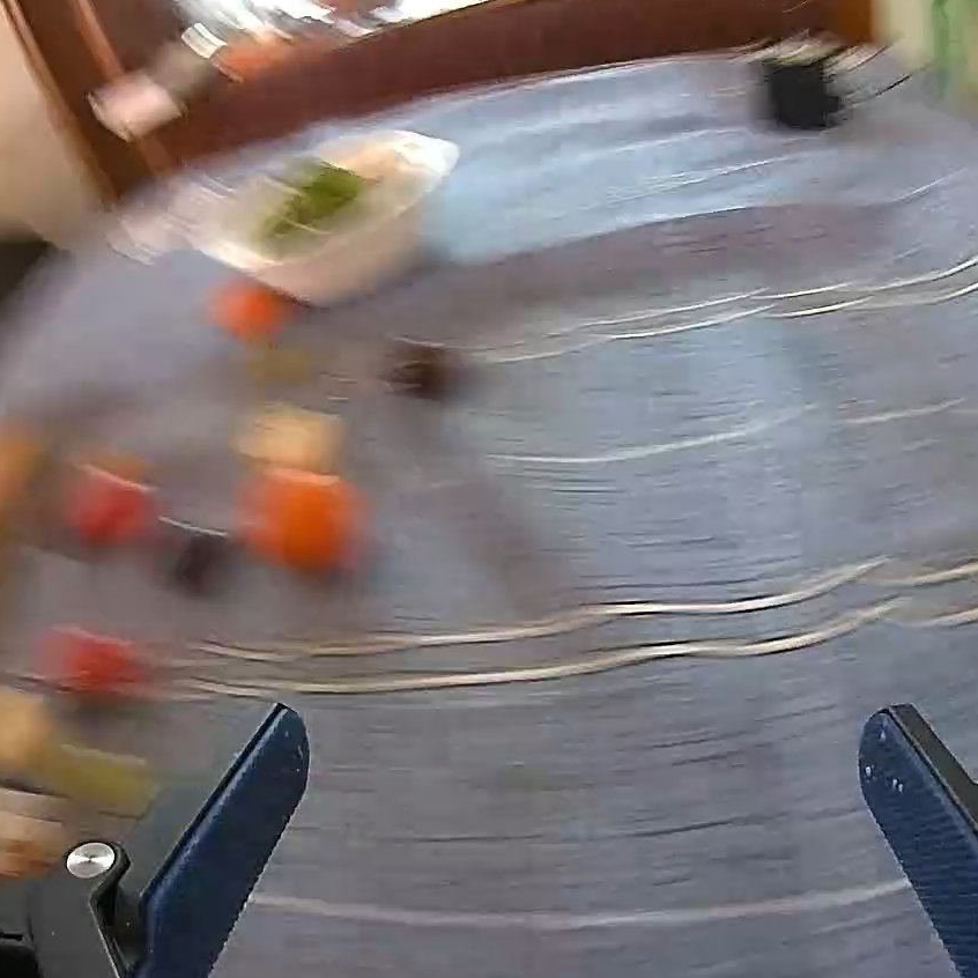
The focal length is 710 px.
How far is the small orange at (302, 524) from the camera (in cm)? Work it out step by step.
Actual size: about 3.4 cm
Edges: (295, 567), (311, 471)
Size in pixels = sqrt((311 - 295)^2 + (567 - 471)^2) = 97 px
Depth = focal length * actual size / size in pixels = 710 * 3.4 / 97 = 24.9 cm
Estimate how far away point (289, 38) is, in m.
0.827
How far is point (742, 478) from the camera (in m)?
0.235
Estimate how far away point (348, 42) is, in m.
0.745
